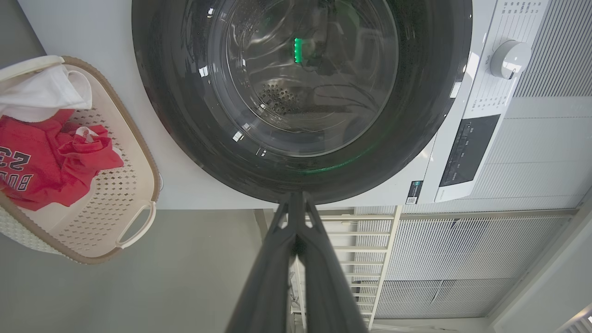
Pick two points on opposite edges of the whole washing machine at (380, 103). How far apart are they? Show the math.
Real size ≈ 68.9 cm
Edges: (151, 103), (507, 103)
Size in the image = 507 − 151 = 356 px
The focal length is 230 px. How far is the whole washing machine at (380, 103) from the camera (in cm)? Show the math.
Distance = focal length × real size ÷ size in the image = 230 × 68.9 ÷ 356 = 44.5 cm
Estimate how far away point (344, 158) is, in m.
0.455
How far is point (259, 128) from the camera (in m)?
0.453
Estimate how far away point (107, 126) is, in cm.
38.9
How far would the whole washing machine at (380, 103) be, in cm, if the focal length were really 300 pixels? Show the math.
Distance = focal length × real size ÷ size in the image = 300 × 68.9 ÷ 356 = 58.1 cm
